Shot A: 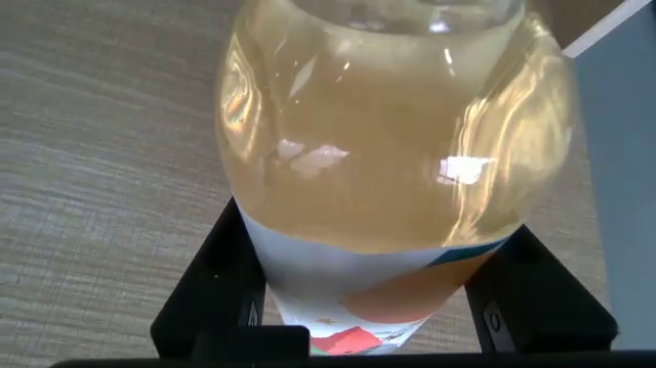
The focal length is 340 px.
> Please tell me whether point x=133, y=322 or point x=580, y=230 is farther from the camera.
Point x=580, y=230
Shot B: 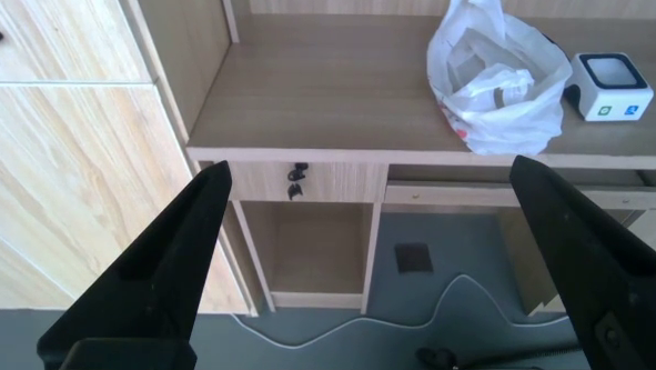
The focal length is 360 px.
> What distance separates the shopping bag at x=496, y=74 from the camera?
46.7 cm
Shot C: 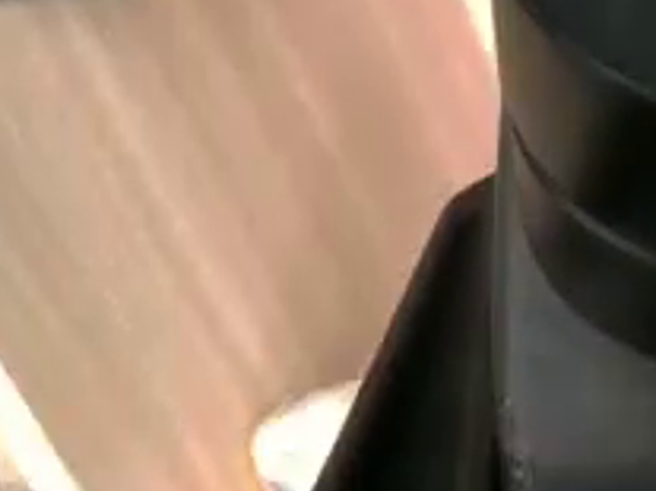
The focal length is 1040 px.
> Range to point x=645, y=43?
5.6 cm
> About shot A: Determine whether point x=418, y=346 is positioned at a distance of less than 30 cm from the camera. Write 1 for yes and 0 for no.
1
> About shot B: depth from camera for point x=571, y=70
54.5 cm
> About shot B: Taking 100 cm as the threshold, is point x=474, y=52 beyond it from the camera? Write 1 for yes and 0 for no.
0
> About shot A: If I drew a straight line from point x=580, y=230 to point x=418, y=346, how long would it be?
15.3 cm
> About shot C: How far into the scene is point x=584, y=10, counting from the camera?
5.8 cm
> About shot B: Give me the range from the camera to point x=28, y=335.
97.8 cm
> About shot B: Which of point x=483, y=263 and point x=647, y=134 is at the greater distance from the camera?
Point x=483, y=263
